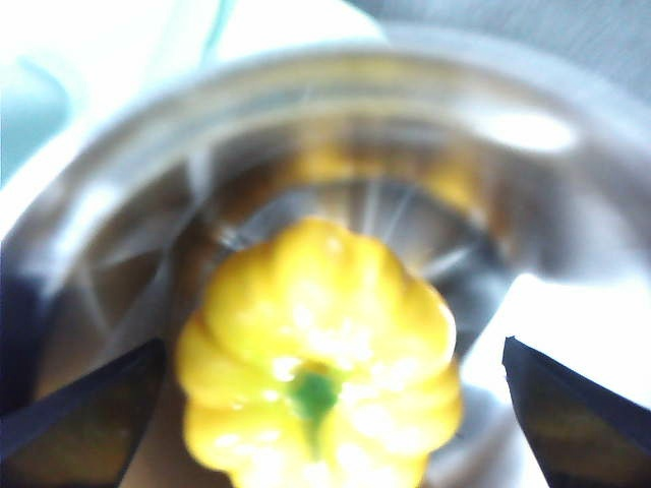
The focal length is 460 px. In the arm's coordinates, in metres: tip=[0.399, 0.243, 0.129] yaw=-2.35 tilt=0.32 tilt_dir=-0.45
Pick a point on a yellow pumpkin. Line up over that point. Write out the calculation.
Yellow pumpkin: at (320, 398)
Going straight down, the gripper lands at: (337, 352)
Error right in the image ≈ -0.002 m
Error up in the image ≈ -0.008 m
Image right, in the arm's axes = (cos(yaw), sin(yaw)) = (cos(-2.35), sin(-2.35)) = (-0.703, -0.711)
Image up, in the arm's axes = (-sin(yaw), cos(yaw)) = (0.711, -0.703)
Move = error right × image right + error up × image up = -0.002 × (-0.703, -0.711) + (-0.008) × (0.711, -0.703) = (-0.004, 0.007) m
Target = tip + move = (0.399, 0.243) + (-0.004, 0.007) = (0.395, 0.250) m
Distance to move = √((-0.004)² + 0.007²) = 0.008 m
Lined up to begin with (within 0.02 m)? 0.008 < 0.02, so yes
